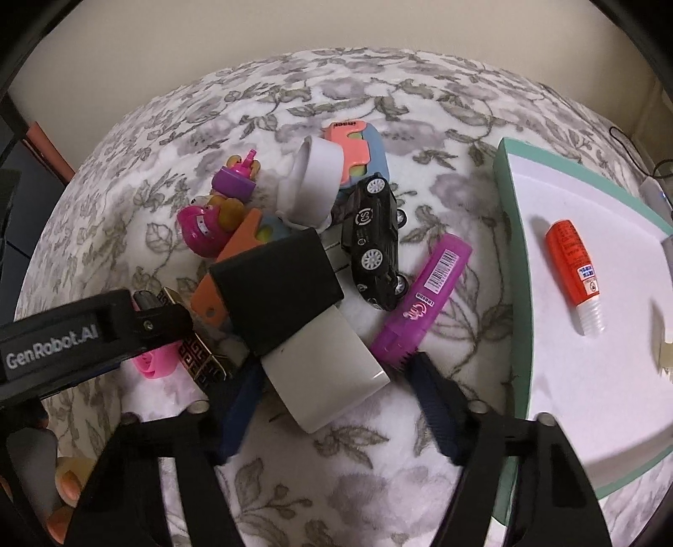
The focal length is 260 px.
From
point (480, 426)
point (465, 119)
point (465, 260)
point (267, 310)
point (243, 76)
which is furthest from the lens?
point (243, 76)

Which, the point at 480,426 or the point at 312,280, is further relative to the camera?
the point at 312,280

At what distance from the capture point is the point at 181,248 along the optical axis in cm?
16.9

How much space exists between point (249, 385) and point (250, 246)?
2.97 inches

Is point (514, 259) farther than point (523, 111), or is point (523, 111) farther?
point (523, 111)

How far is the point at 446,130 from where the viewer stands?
17.7 cm

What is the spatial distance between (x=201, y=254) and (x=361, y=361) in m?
0.114

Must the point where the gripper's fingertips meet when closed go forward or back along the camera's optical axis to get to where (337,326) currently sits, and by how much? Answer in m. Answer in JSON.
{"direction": "back", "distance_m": 0.023}

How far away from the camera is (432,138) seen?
17.5 cm

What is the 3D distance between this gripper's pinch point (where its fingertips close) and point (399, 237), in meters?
0.078

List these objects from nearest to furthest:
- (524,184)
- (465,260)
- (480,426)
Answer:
(480,426), (465,260), (524,184)

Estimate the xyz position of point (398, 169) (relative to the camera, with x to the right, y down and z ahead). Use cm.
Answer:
(4.5, -8.5, 16.6)

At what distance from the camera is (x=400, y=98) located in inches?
7.92

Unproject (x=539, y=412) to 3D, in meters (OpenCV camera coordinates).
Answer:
(0.111, 0.067, 0.095)

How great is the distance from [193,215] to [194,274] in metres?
0.045

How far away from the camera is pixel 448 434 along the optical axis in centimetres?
6.9

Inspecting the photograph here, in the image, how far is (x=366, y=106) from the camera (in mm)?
201

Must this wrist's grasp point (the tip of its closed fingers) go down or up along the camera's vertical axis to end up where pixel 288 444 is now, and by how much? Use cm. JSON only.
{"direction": "down", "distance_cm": 4.2}

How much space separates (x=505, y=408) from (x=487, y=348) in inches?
1.39

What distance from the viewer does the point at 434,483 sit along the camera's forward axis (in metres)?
0.095

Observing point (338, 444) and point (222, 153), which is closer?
point (338, 444)

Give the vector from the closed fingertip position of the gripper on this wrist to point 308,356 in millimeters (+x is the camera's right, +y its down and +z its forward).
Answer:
(-12, -9, -26)

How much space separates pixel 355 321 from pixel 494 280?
84mm

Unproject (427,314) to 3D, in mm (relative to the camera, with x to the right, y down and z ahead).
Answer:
(44, 12, 117)

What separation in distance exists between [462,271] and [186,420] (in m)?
0.147

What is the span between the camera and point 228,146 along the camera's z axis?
20.9 cm

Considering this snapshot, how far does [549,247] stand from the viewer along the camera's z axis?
12.2 cm
